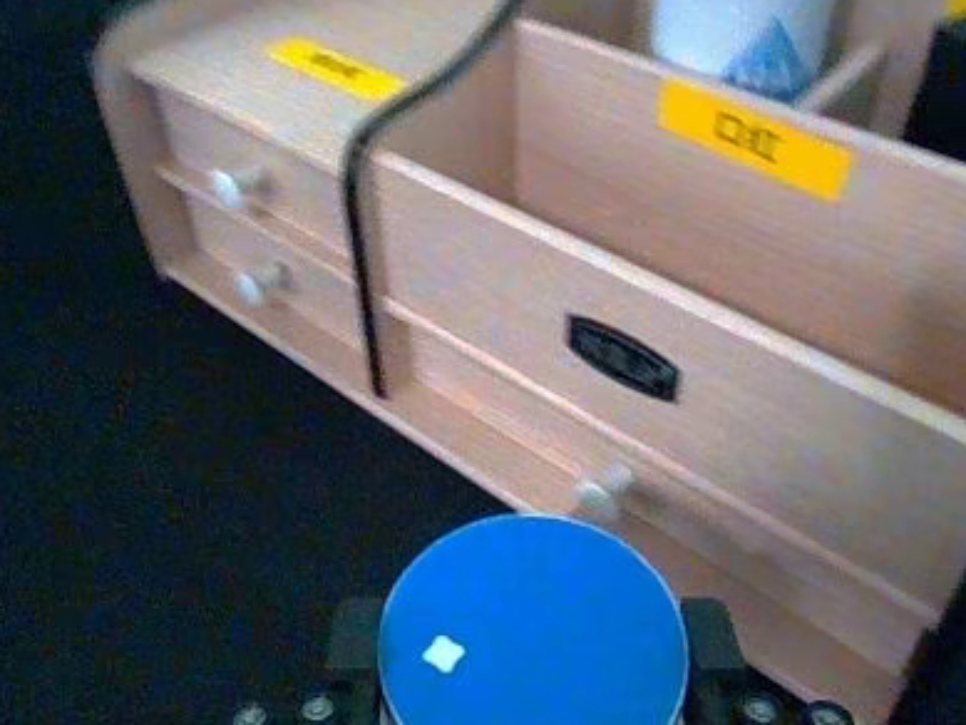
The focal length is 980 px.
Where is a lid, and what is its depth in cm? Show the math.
Pixel: (532, 636)
Opposite edges: (381, 655), (686, 655)
Size in pixels = 686 - 381 = 305 px
Actual size ≈ 4.5 cm
Distance from the camera = focal length * actual size / size in pixels = 980 * 4.5 / 305 = 14.5 cm
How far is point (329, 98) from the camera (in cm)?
28.2
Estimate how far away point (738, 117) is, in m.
0.232
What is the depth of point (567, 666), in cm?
14.3
